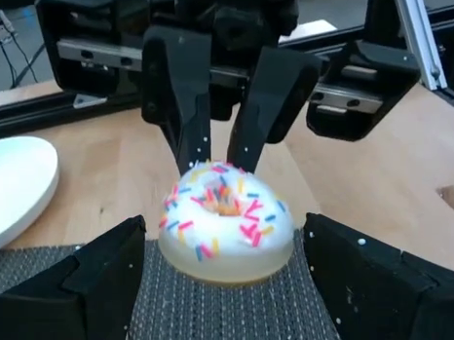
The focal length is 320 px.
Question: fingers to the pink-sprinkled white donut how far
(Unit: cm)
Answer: About 2.2 cm.

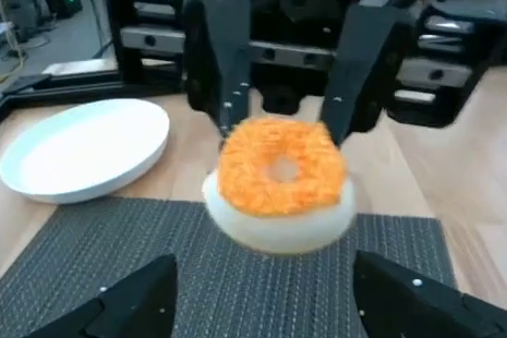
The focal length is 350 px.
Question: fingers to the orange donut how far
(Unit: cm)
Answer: About 3.9 cm.

